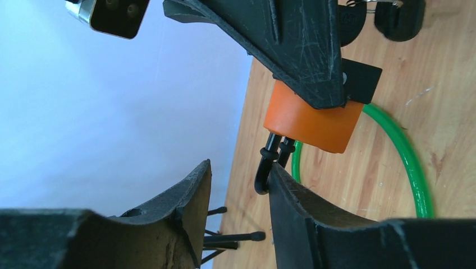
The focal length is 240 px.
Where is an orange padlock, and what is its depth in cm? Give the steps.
Location: (321, 127)
Endpoints: (269, 106), (353, 130)
Size in pixels = √((353 − 269)² + (130 − 106)²) = 87 px
Real size ≈ 4.1 cm
Distance from the camera = focal length × real size / size in pixels = 240 × 4.1 / 87 = 11.3 cm
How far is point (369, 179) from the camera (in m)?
0.279
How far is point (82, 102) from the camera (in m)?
0.565
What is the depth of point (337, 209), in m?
0.080
